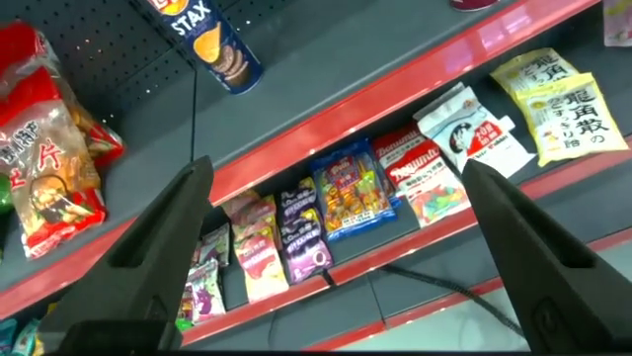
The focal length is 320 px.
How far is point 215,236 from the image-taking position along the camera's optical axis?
3.124ft

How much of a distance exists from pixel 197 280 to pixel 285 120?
63.9cm

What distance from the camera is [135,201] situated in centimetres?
47.4

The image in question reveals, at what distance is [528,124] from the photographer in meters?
0.68

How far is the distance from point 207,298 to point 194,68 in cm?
55.6

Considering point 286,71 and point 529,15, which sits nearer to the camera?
point 529,15

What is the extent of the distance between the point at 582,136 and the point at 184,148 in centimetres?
70.9

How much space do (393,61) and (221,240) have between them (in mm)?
728

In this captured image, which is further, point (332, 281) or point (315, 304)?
point (315, 304)

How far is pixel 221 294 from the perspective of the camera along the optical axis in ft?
2.73

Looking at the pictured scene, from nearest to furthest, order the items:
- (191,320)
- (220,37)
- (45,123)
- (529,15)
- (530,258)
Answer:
(530,258), (529,15), (220,37), (45,123), (191,320)

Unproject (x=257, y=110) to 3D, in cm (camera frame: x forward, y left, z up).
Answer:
(44.0, 8.0, 10.0)

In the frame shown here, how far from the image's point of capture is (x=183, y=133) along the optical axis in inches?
20.11

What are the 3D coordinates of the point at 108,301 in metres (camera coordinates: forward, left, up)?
(0.078, 0.050, -0.028)

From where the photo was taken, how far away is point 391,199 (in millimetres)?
737

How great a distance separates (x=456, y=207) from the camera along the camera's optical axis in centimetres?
66.4

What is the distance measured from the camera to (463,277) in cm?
96.8

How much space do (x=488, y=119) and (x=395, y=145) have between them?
207 mm

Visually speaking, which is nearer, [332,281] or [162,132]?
[162,132]

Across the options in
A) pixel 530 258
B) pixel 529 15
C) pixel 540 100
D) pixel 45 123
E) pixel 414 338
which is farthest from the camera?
pixel 414 338

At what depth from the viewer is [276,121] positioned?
0.40m

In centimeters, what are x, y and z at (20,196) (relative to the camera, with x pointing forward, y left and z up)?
(52.4, 47.9, -1.9)

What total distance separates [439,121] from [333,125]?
0.43 metres
